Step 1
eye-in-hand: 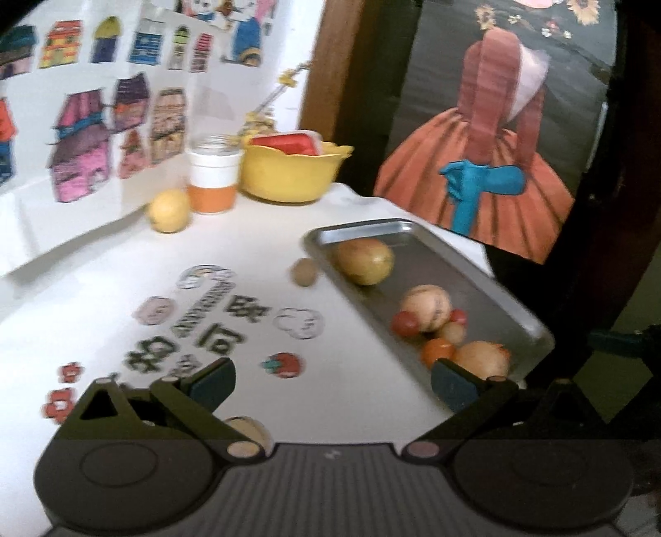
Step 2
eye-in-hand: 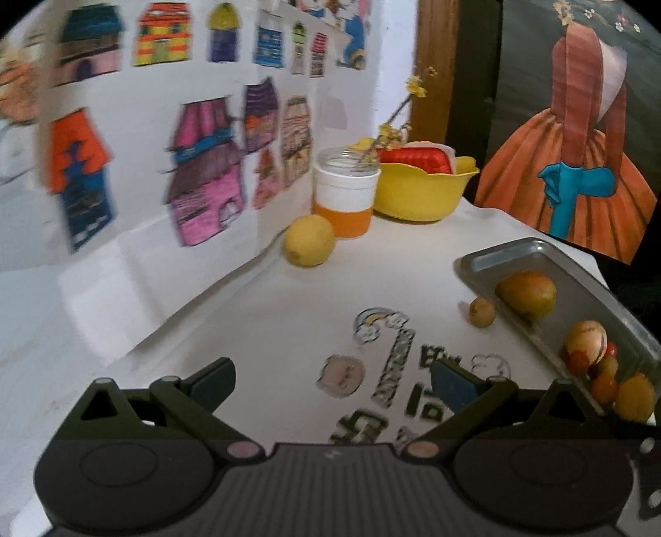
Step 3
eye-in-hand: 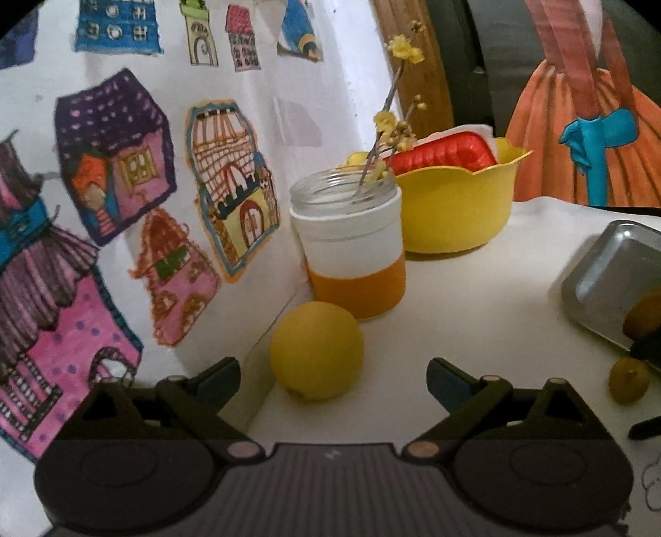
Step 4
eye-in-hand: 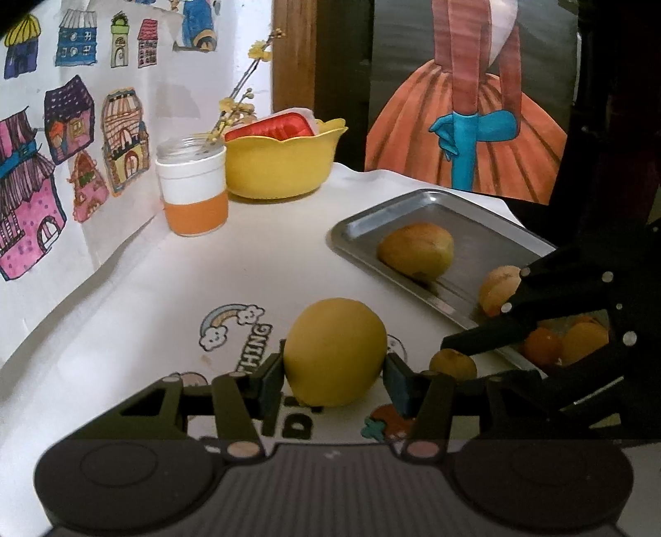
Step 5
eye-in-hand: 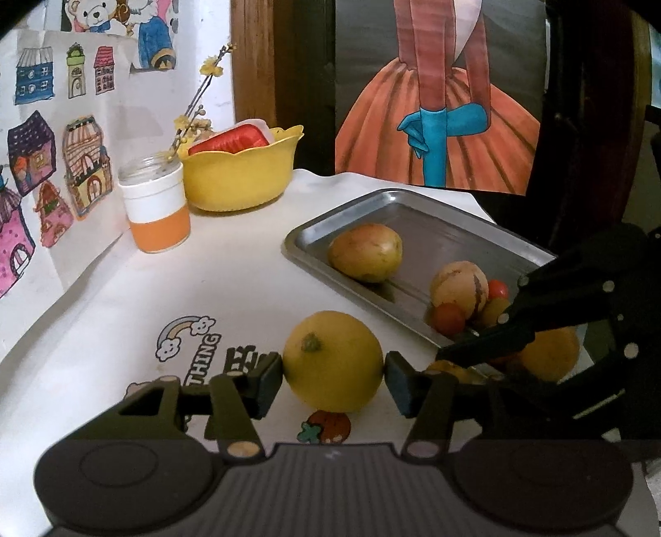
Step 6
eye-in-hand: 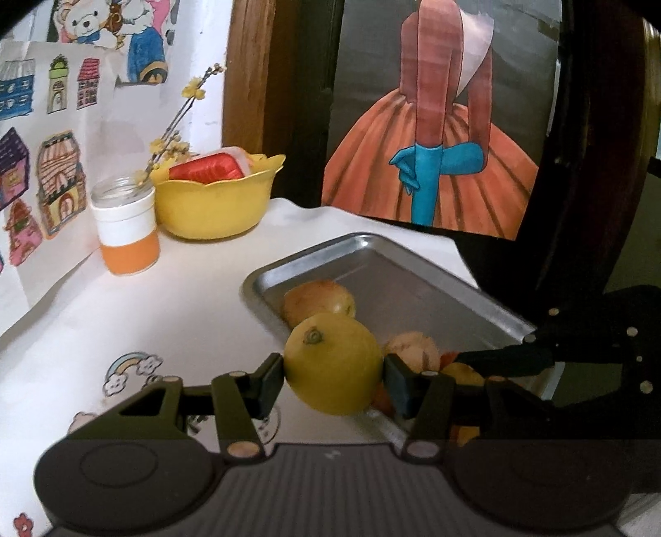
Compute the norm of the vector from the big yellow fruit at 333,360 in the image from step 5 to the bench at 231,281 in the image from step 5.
17.1 centimeters
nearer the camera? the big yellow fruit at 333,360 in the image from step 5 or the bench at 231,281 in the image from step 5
The big yellow fruit
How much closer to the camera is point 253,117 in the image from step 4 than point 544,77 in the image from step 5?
21.3 centimeters
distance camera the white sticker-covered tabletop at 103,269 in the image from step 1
25.8 centimeters
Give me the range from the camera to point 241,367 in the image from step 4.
18.8 centimeters
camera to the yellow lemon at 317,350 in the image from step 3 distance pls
15.7 centimeters
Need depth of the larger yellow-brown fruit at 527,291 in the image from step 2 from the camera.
26.4 centimeters
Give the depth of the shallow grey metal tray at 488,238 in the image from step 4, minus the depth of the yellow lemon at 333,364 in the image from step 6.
18.9 centimeters
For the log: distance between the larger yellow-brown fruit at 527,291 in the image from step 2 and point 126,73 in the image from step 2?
37.2 centimeters
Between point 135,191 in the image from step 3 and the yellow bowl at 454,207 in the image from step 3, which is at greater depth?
The yellow bowl at 454,207 in the image from step 3
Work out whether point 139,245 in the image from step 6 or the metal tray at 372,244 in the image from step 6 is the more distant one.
The metal tray at 372,244 in the image from step 6
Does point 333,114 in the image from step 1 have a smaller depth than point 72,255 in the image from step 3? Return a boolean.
False
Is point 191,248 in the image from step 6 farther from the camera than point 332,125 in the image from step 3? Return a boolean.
True
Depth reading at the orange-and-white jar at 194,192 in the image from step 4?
29.2 centimeters
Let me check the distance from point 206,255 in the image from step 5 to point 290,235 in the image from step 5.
9.7 centimeters
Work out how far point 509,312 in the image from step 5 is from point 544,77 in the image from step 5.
88.2 centimeters
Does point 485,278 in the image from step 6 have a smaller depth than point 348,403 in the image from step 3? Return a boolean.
False
